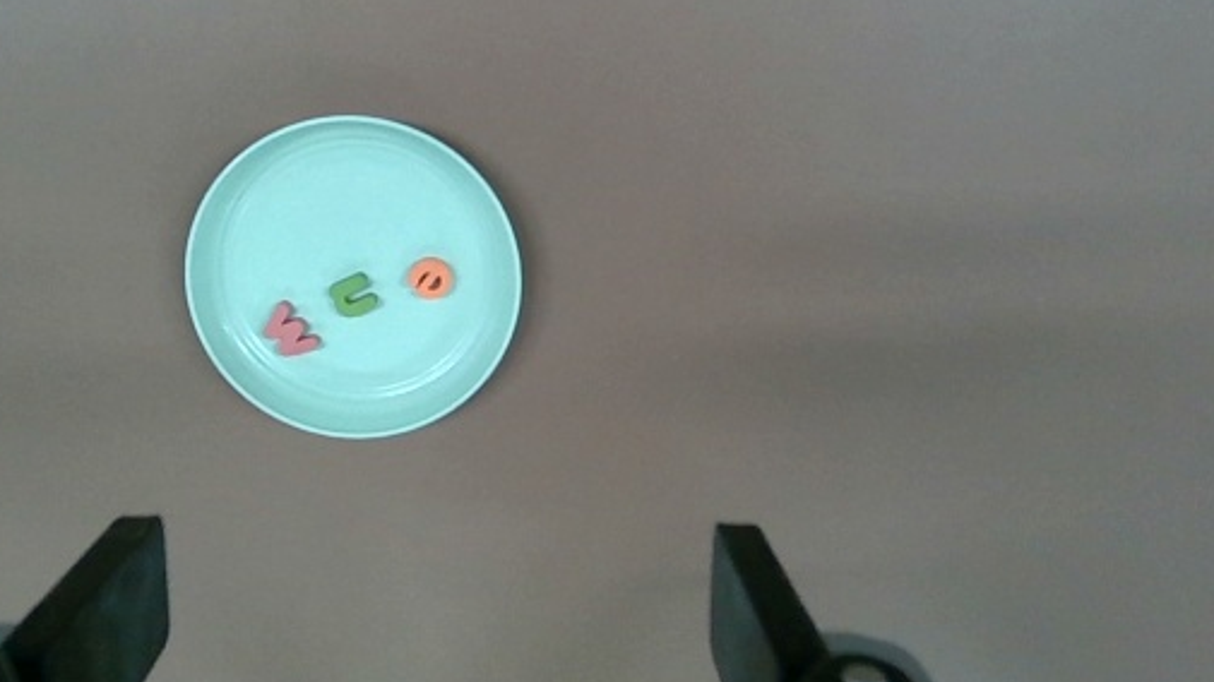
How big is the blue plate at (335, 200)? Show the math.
Real span ≈ 19.8 cm
Edges: (186, 276), (520, 276)
Span in the image = 520 - 186 = 334 px
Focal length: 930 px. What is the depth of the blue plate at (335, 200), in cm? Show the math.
Depth = focal length · real span / span in the image = 930 · 19.8 / 334 = 55.1 cm
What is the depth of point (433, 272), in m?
0.57
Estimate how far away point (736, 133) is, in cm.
55.7
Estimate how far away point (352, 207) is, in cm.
56.3
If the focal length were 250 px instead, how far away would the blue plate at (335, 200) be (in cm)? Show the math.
Depth = focal length · real span / span in the image = 250 · 19.8 / 334 = 14.8 cm
